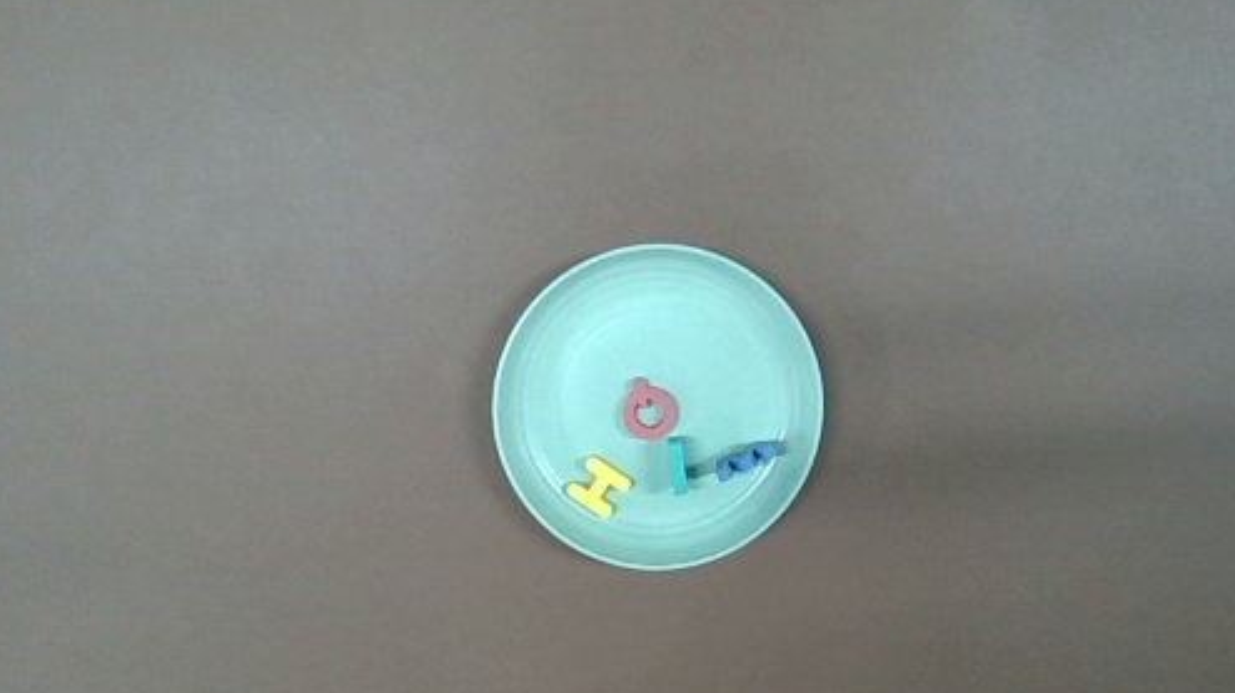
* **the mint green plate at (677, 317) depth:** 23.6 inches
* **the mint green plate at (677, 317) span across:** 7.8 inches
